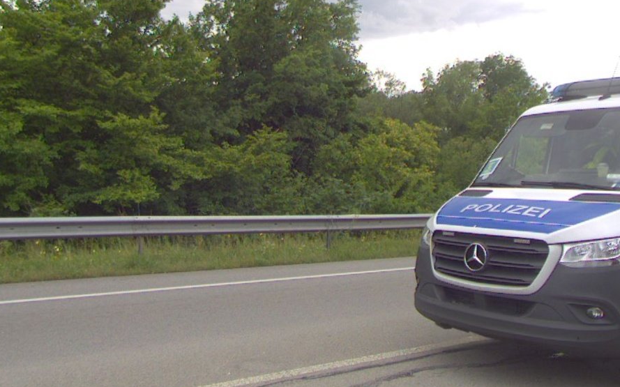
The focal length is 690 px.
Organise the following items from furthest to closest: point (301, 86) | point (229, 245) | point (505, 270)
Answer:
1. point (301, 86)
2. point (229, 245)
3. point (505, 270)

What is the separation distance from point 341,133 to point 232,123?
11.4 feet

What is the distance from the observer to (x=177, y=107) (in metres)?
20.1

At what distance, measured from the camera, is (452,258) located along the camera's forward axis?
5.57 metres

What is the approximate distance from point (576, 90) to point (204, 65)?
1248 centimetres

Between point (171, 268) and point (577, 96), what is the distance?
6092 millimetres

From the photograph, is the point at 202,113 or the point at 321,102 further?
the point at 321,102

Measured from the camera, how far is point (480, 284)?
5.24 m

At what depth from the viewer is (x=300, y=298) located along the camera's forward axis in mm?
8240

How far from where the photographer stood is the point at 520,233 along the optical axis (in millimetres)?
5051

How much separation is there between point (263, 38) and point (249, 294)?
49.0 feet

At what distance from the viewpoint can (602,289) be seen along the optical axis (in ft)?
15.8

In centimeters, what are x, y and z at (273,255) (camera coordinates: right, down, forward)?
(-65, 102, 1177)

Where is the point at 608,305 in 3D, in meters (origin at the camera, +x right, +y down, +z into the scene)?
(2.01, 0.72, 4.79)

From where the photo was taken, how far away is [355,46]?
2692 cm

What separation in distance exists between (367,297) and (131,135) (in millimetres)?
8270

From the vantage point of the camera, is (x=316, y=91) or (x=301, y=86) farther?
(x=316, y=91)

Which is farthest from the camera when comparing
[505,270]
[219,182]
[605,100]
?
[219,182]

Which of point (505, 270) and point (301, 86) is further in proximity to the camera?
point (301, 86)

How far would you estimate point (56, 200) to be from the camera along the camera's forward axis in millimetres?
14569

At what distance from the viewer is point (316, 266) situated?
1092 centimetres

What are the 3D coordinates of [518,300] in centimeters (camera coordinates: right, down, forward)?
(150, 74, 509)

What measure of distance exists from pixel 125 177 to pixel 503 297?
36.6 feet
